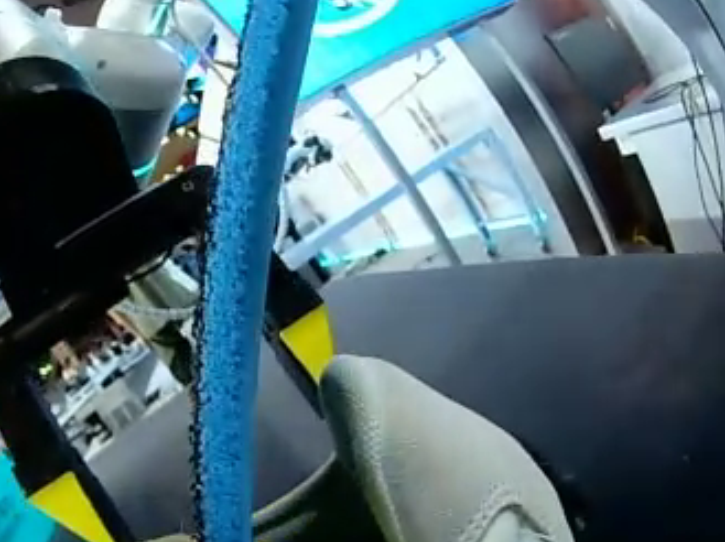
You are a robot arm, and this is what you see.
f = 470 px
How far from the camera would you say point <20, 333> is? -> Somewhere near 5.5 in.
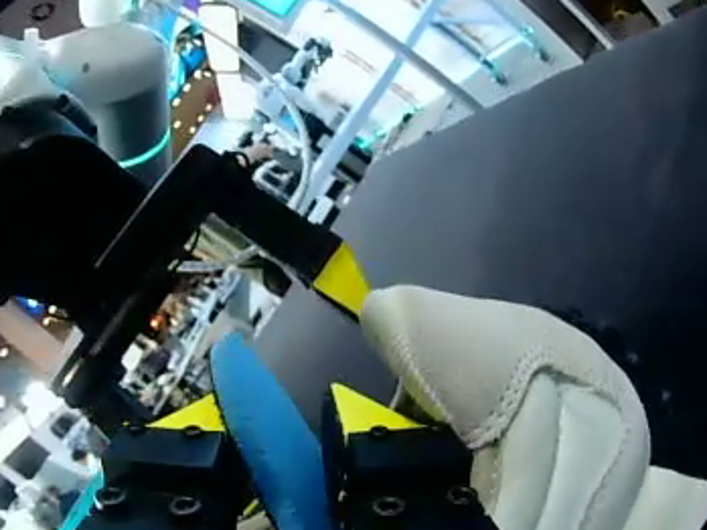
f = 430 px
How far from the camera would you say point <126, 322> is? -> Somewhere near 6.5 in.
